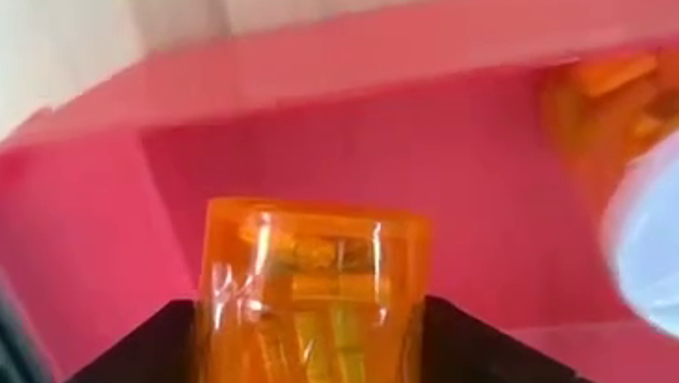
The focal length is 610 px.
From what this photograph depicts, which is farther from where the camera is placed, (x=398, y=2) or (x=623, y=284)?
(x=398, y=2)

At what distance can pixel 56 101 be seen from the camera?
0.524ft

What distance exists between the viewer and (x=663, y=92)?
115 millimetres

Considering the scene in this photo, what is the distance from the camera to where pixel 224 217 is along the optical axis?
0.092 meters

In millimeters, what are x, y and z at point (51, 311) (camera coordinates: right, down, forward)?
(-61, 25, 121)

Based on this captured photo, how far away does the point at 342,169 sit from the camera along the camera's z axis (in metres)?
0.170

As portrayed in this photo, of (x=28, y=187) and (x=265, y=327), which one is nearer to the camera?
(x=265, y=327)

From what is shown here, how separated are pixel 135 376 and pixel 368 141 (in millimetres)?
107

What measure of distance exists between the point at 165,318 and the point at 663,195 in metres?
0.078

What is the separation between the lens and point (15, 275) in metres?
0.110

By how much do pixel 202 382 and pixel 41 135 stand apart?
0.052 m

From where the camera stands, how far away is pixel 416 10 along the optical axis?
0.145 m

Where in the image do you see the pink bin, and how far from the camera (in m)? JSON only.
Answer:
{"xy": [280, 129], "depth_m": 0.164}

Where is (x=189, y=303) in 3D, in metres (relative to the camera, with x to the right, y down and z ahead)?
(-0.025, 0.019, 0.097)

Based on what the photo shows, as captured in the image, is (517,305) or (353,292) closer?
(353,292)

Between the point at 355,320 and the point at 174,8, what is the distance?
0.316 ft

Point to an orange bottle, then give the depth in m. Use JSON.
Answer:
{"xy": [308, 354], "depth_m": 0.089}

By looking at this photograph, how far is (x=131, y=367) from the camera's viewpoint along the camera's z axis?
73 mm

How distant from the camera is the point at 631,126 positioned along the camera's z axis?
0.114 meters
